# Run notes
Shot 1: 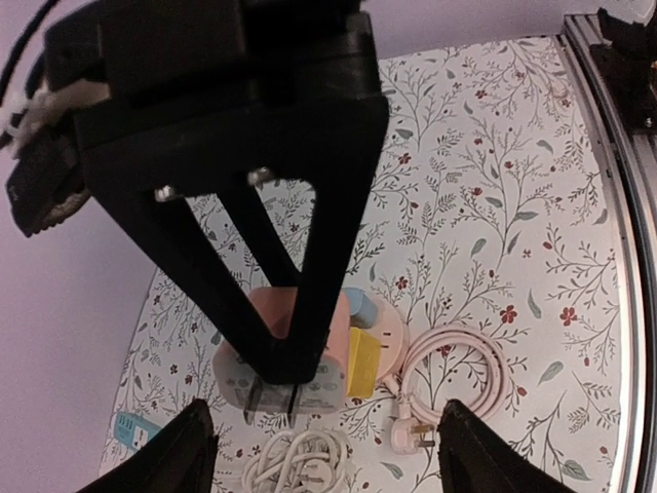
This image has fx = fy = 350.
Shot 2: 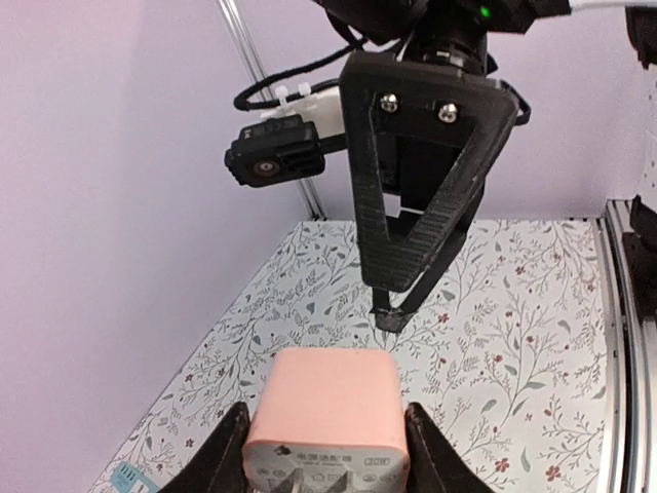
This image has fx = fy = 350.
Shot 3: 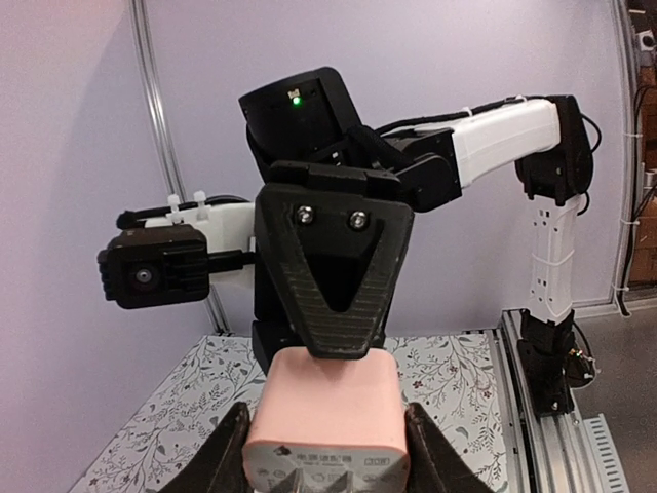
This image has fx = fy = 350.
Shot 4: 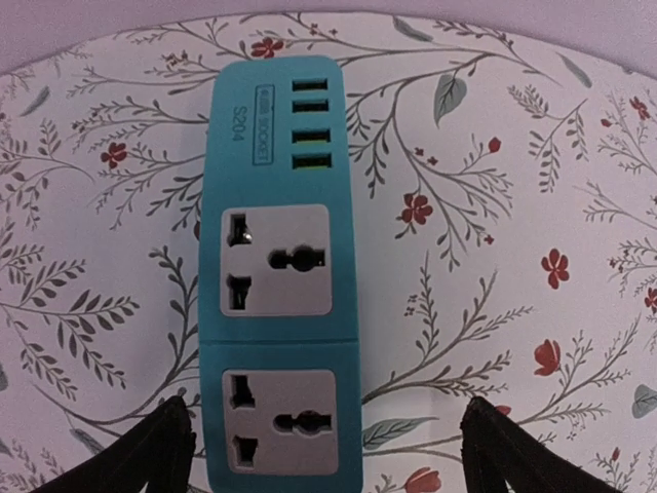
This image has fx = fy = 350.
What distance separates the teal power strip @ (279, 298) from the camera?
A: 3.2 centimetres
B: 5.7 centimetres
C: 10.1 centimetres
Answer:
C
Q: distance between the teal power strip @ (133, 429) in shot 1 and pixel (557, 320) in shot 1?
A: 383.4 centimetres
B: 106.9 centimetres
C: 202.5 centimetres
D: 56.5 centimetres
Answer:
D
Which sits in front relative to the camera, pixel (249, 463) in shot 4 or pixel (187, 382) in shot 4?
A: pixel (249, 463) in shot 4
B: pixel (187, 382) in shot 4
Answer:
A
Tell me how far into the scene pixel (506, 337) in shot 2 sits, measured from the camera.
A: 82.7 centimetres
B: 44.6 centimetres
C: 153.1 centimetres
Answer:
B
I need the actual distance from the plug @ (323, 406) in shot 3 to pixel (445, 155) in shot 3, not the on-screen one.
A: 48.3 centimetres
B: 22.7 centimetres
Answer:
B
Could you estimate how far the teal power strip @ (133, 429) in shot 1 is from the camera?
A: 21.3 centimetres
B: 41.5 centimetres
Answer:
B
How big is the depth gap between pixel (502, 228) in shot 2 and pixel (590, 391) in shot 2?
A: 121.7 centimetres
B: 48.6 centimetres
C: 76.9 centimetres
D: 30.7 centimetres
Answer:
D
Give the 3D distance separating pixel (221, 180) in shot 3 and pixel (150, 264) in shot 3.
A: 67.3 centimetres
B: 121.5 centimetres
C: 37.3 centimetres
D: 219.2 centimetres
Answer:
A
